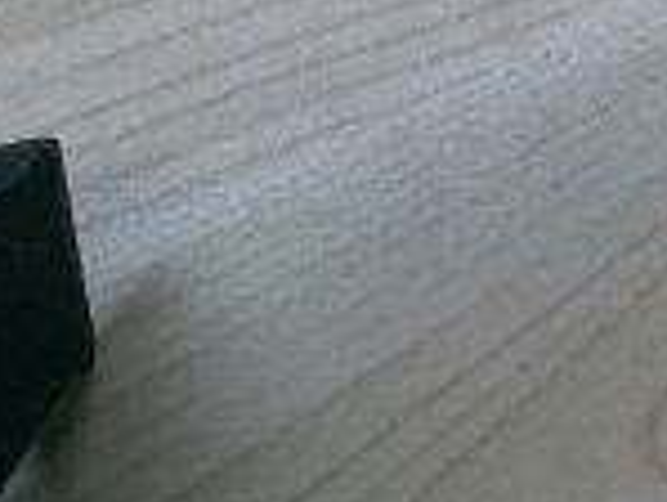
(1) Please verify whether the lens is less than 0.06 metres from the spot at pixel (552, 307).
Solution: No.
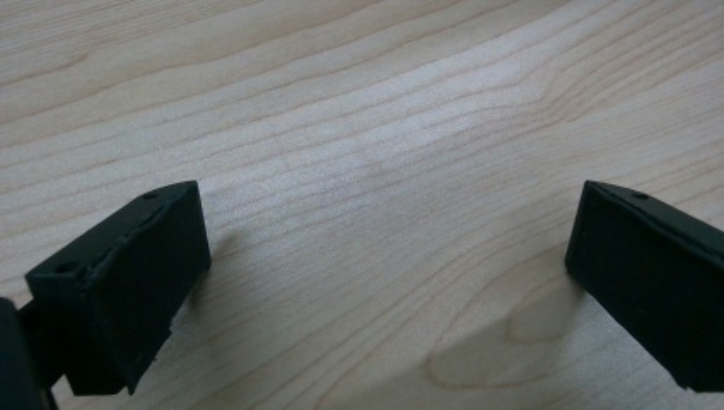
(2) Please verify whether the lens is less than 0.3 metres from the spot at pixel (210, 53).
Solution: Yes.
